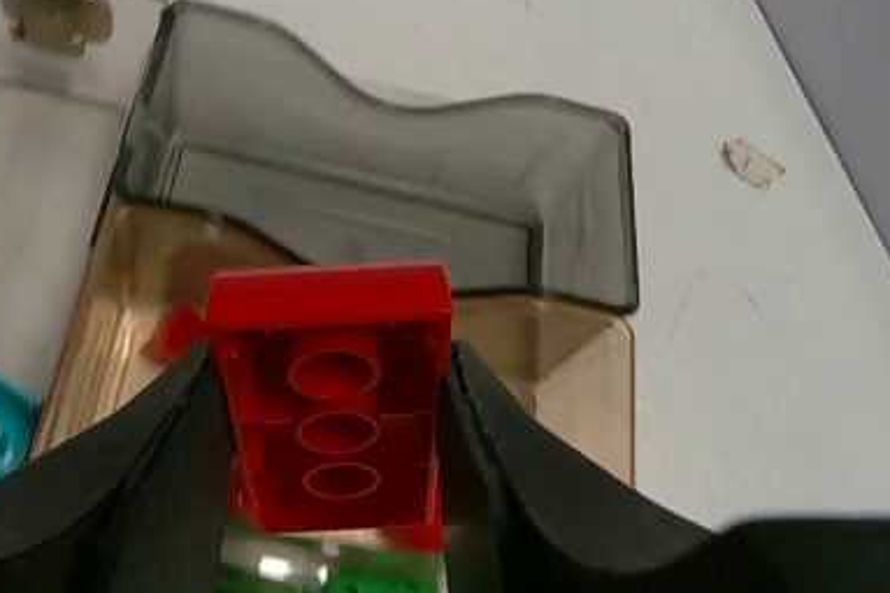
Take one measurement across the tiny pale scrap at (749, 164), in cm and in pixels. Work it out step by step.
Real size: about 2.8 cm
Edge pixels: (721, 145), (773, 180)
Size in the image = sqrt((773 - 721)^2 + (180 - 145)^2) = 63 px
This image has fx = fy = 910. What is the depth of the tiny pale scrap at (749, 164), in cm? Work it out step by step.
Distance from the camera = focal length * real size / size in the image = 910 * 2.8 / 63 = 40.4 cm
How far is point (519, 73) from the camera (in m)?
0.399
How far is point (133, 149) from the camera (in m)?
0.258
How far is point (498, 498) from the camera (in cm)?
8.4
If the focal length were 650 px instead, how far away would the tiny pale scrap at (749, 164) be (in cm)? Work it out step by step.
Distance from the camera = focal length * real size / size in the image = 650 * 2.8 / 63 = 28.9 cm
